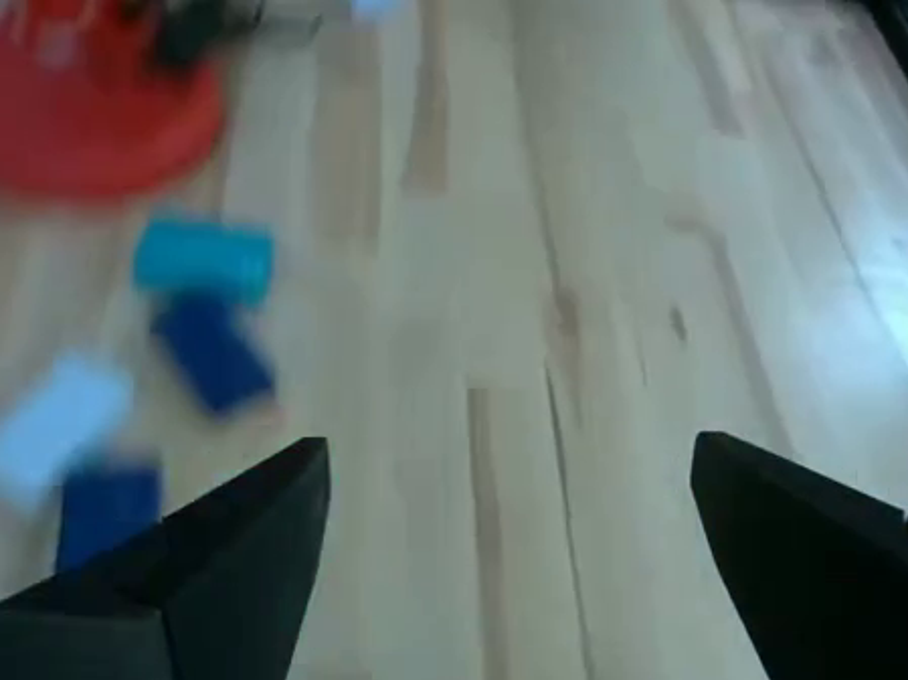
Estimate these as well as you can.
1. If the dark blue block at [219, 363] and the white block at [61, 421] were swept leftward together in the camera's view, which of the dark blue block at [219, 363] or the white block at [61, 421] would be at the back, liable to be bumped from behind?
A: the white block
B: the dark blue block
B
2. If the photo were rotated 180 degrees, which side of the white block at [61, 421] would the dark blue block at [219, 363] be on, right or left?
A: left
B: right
A
